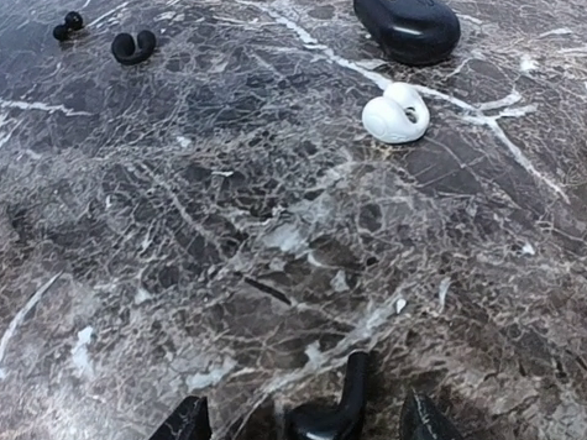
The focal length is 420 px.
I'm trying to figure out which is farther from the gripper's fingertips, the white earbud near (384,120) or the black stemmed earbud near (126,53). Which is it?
the black stemmed earbud
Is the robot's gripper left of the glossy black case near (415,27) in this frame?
yes
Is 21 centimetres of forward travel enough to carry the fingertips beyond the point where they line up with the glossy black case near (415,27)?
yes
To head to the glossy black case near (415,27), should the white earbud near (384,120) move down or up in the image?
up
